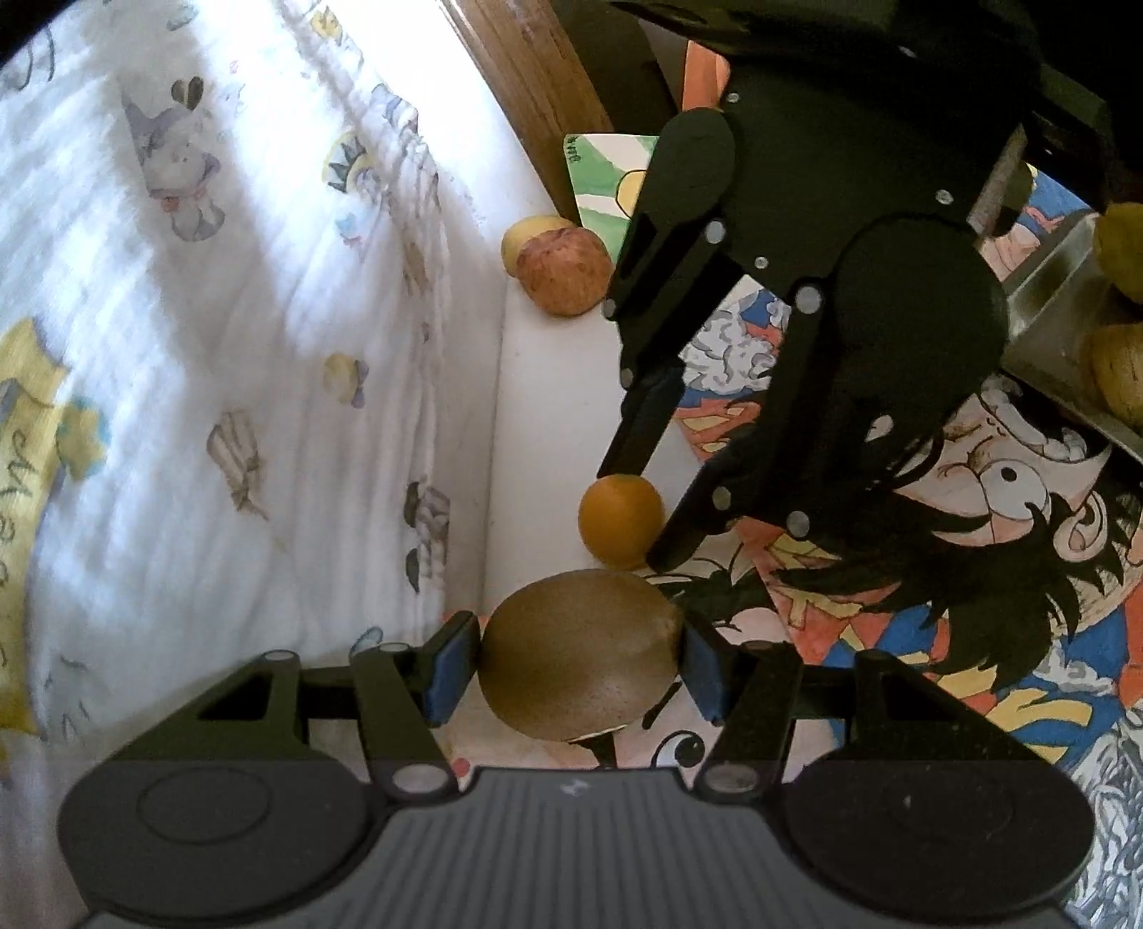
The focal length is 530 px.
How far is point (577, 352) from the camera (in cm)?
33.0
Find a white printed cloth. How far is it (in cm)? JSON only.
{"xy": [215, 358], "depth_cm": 9.5}
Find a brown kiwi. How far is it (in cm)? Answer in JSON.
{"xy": [579, 665], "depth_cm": 12.4}
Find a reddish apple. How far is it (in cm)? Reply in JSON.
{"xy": [565, 272], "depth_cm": 32.8}
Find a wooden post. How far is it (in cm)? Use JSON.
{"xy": [529, 93], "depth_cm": 32.6}
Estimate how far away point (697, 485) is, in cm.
17.0
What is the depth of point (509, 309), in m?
0.38
